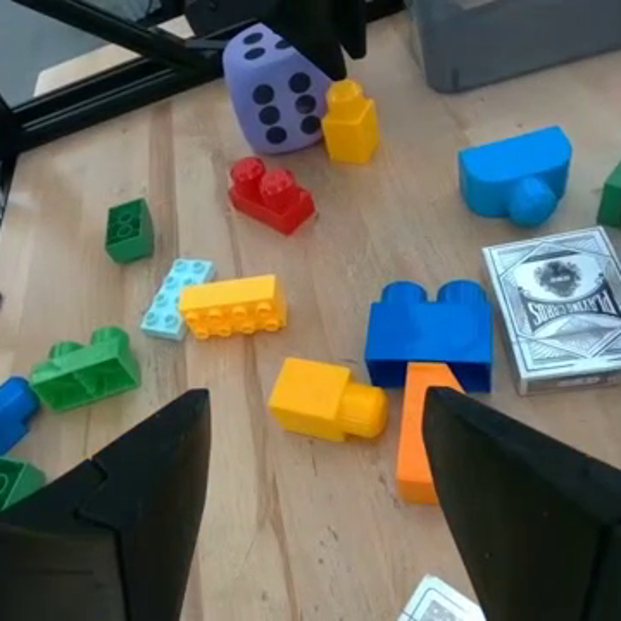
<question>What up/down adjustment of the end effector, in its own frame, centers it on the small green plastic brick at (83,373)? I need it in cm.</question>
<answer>The gripper should go 11 cm down.</answer>
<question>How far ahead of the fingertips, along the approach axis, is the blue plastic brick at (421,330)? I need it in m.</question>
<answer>About 0.18 m.</answer>
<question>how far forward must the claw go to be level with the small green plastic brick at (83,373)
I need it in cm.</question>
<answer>22 cm along the approach axis.</answer>
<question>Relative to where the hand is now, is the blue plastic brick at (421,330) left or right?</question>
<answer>Right, I think.</answer>
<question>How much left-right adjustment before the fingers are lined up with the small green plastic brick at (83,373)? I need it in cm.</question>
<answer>Something like 12 cm left.</answer>
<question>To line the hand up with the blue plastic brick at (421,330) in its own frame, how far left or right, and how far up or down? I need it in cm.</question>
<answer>You'd move 7 cm right and 6 cm down.</answer>
